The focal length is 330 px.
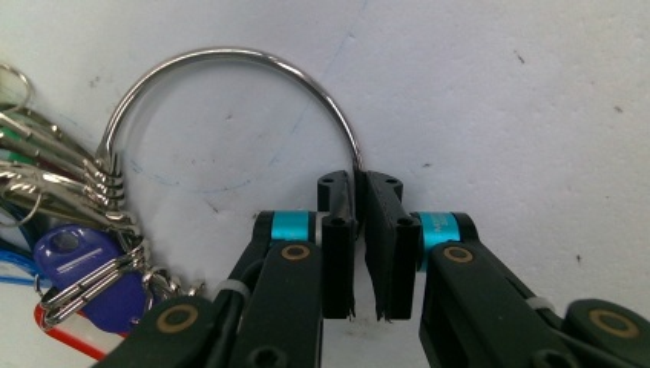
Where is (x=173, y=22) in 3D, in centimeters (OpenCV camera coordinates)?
(-4.4, -4.7, 9.5)

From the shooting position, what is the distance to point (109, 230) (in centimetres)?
11.0

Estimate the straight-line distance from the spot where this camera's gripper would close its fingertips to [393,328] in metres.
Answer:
0.047

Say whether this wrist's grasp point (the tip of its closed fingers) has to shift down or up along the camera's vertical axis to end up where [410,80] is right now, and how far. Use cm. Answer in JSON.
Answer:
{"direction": "up", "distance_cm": 3.7}

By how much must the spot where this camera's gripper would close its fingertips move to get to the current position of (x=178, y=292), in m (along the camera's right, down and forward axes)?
(-0.062, 0.031, 0.006)

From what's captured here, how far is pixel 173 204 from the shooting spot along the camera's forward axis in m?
0.112

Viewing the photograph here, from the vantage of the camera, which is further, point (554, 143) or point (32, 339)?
point (32, 339)

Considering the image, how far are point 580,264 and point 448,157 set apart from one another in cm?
5.7

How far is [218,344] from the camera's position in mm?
51

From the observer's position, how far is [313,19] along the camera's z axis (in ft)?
0.303

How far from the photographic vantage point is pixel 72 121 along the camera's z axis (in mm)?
106

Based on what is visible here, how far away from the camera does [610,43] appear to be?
88mm

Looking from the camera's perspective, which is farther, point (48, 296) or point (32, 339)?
point (32, 339)

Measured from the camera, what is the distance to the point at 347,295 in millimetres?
75

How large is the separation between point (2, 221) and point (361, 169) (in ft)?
0.412

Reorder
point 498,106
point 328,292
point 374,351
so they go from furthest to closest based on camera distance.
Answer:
point 374,351
point 498,106
point 328,292

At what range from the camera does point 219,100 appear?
101 millimetres

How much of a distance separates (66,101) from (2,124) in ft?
0.057

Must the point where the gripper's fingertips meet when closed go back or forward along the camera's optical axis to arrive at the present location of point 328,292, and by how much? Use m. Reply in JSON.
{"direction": "back", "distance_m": 0.039}

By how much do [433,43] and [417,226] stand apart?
54 mm

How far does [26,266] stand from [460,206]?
0.483 ft

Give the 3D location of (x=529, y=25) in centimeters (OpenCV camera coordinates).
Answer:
(5.5, -4.3, 8.8)

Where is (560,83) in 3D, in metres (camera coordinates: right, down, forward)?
(0.066, -0.028, 0.092)

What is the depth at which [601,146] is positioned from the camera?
9.6 centimetres

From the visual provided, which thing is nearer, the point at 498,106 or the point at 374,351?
the point at 498,106

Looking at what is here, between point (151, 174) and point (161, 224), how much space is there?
0.059 ft

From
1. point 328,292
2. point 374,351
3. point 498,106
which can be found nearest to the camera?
point 328,292
